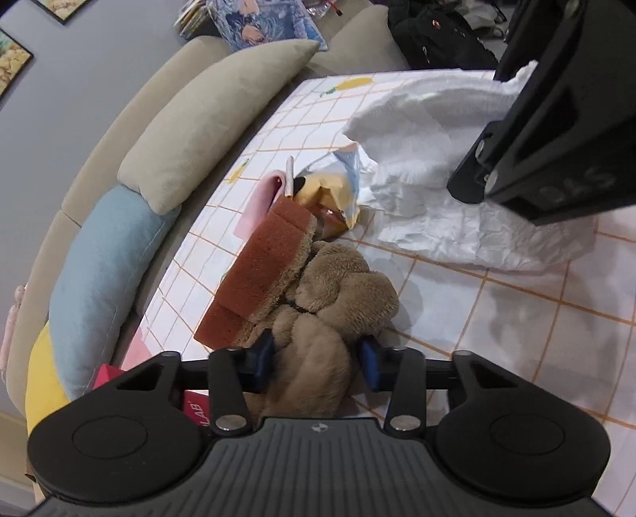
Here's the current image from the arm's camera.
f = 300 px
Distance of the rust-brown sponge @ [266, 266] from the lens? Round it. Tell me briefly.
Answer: I'd say 16 centimetres.
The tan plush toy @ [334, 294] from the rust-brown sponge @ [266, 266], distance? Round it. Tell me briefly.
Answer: Around 4 centimetres.
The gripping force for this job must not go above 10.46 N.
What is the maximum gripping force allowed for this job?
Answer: 10.46 N
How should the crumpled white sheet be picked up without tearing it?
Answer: Pinch a raised fold gently and lift it slowly.
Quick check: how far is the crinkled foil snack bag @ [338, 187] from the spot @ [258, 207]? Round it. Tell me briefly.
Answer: Approximately 7 centimetres.
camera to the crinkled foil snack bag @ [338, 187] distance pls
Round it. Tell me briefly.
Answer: 20 centimetres, roughly.
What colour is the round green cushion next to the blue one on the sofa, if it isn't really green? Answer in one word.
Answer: Yellow
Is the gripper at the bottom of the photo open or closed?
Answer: It is open.
